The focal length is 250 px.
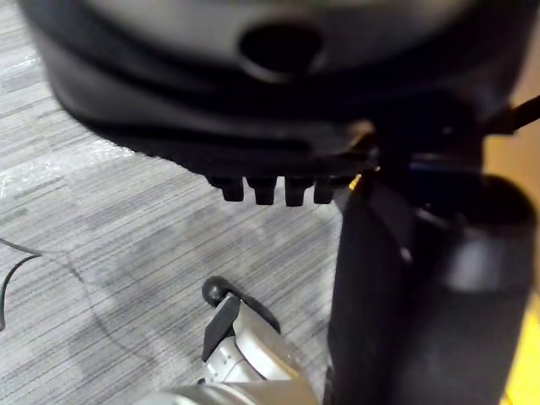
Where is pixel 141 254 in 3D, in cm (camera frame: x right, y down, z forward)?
(-31.0, 7.7, 56.0)

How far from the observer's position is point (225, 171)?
0.080 meters

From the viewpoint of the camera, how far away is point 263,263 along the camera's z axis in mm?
615

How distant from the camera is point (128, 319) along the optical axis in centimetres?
54.1

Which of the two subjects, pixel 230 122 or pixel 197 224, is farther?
pixel 197 224

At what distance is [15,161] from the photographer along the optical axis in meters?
0.537

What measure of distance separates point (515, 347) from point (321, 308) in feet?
2.052

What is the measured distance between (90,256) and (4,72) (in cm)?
48.8

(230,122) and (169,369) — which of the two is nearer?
(230,122)

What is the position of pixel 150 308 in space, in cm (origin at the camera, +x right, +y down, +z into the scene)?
(-28.4, 19.2, 55.1)

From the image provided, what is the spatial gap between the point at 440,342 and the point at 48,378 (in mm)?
727

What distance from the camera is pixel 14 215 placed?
516 millimetres

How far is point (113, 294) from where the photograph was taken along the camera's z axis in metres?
0.541

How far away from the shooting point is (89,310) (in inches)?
20.79

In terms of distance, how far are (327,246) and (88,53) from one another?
0.640 m

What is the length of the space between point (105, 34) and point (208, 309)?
1.968 ft

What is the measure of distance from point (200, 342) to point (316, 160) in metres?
0.604

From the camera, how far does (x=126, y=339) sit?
0.535 metres

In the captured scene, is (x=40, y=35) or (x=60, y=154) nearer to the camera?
(x=40, y=35)

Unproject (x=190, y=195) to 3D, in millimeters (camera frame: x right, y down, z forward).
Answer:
(-218, -56, 602)

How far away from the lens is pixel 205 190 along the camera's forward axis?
0.610m
